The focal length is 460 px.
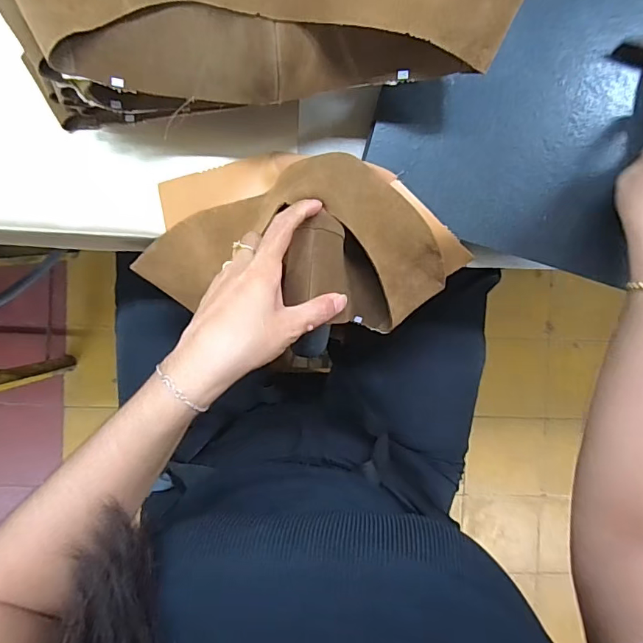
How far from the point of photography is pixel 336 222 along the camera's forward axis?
1.157 feet

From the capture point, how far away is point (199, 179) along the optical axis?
1.274 feet

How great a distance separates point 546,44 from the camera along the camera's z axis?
383 millimetres

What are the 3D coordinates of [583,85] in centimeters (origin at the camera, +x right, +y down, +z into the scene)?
(22.6, -20.7, 39.2)

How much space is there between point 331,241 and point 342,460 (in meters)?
0.208

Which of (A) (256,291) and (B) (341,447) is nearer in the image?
(A) (256,291)

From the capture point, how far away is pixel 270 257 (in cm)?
31.3

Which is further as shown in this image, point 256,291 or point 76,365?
point 76,365

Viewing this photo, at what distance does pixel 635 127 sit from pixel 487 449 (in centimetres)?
99.9

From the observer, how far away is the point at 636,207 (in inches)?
13.26

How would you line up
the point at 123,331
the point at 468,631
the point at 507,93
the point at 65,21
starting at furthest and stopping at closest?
the point at 123,331
the point at 507,93
the point at 65,21
the point at 468,631

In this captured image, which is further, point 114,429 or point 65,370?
point 65,370

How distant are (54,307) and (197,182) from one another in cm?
86.3

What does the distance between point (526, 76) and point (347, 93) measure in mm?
155

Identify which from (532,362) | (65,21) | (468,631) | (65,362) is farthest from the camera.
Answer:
(532,362)

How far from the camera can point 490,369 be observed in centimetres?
125.0

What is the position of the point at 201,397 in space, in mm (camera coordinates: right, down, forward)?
(-74, 44, 284)

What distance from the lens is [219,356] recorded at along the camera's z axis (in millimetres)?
284

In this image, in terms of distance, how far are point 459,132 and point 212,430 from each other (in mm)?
371

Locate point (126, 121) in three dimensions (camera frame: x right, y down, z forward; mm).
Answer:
(-170, -175, 378)

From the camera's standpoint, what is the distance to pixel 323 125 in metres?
0.395

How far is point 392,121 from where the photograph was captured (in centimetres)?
38.0

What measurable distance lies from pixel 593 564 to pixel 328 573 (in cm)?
20.0
